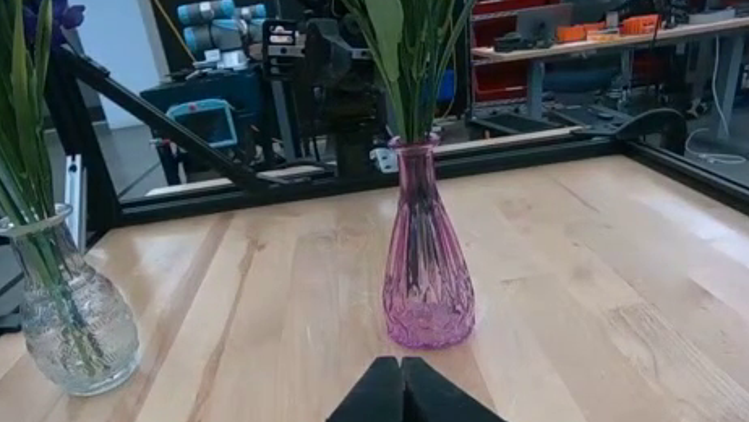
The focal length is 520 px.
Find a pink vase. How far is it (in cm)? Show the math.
Position in the image: (427, 286)
Edge pixels: (428, 142), (428, 348)
Size in pixels = 348 - 142 = 206 px
Real size ≈ 14.4 cm
Depth = focal length · real size / size in pixels = 520 · 14.4 / 206 = 36.3 cm
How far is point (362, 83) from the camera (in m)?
0.57
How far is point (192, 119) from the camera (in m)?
2.54
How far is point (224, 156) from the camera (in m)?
0.71
